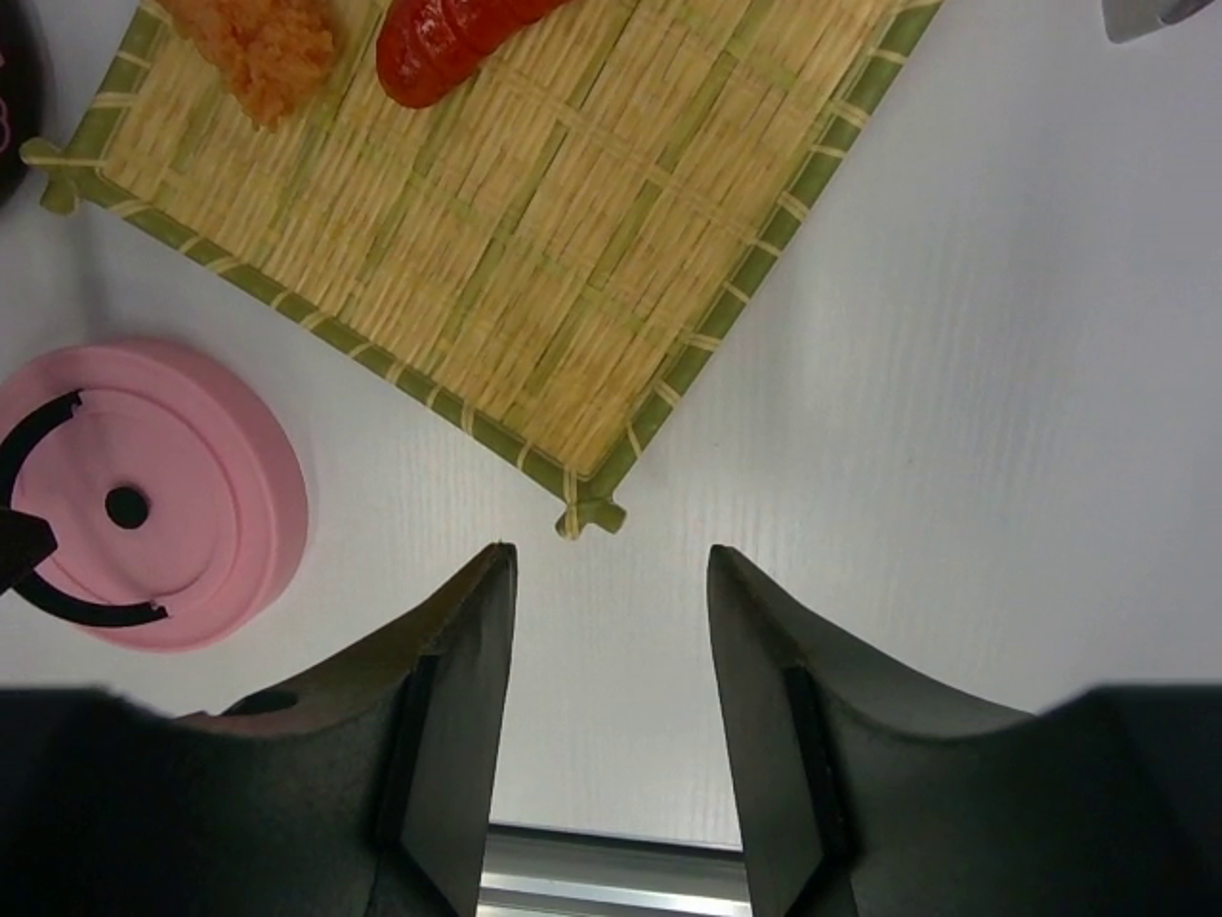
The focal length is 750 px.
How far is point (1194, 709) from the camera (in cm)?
3.4
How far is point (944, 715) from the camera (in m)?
0.067
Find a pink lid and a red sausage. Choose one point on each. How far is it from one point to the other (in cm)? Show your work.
Pink lid: pixel (167, 488), depth ≈ 27.4 cm
Red sausage: pixel (434, 42), depth ≈ 21.3 cm
Difference in the image plane ≈ 17.2 cm
Depth difference = 27.4 − 21.3 = 6.1 cm
Straight-line distance = √(difference in the image plane² + depth difference²) = √(17.2² + 6.1²) = 18.2 cm
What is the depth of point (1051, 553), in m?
0.259
